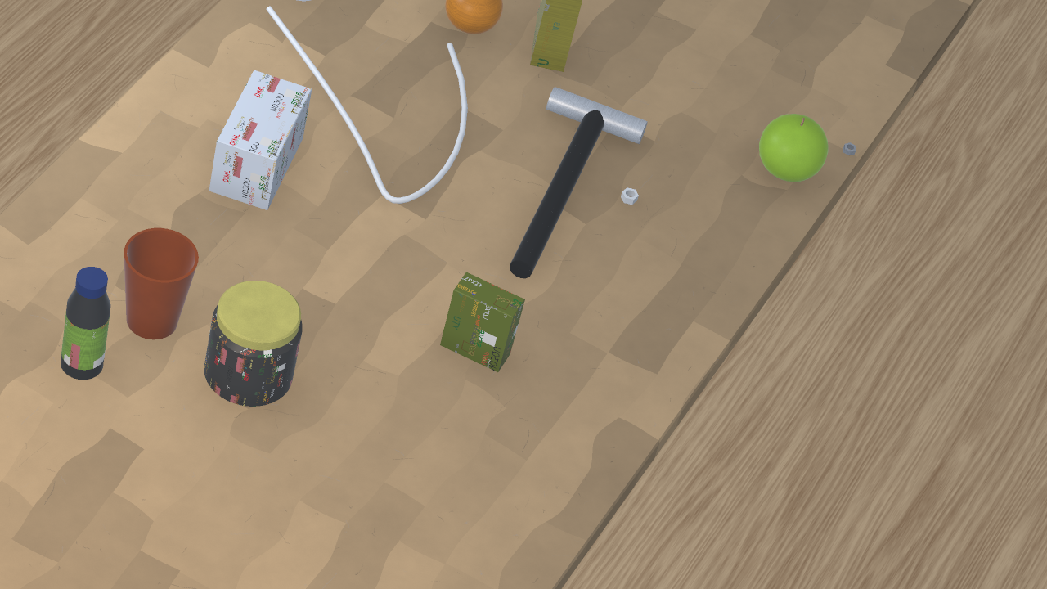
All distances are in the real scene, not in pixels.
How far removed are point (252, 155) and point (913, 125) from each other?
1.514 meters

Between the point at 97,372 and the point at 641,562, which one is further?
the point at 641,562

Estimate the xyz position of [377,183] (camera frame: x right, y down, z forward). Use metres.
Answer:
(-0.156, -0.118, 3.246)

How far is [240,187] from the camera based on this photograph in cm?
318.2

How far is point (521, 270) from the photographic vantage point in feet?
10.456

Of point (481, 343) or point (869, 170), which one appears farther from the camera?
point (869, 170)

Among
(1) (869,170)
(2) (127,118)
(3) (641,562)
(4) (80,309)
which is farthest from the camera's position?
(1) (869,170)

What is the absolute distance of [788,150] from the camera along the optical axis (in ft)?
10.900

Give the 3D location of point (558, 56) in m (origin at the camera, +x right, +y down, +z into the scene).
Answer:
(0.039, -0.267, 3.408)

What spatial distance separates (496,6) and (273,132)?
367mm

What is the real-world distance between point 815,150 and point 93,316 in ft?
2.801

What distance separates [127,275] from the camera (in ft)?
9.809

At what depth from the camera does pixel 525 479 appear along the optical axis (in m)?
3.011

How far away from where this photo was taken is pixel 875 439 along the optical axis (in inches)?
156.21

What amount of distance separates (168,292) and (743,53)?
0.841 m

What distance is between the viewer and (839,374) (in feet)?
13.239

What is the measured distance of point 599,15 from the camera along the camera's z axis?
350.2 cm
